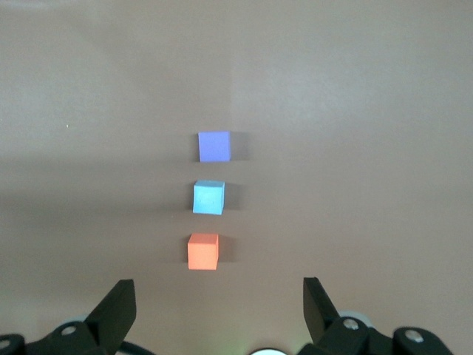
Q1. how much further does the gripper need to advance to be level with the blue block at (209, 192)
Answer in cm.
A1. 43.4 cm

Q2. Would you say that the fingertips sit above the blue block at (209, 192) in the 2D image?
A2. no

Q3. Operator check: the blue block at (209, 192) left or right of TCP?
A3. left

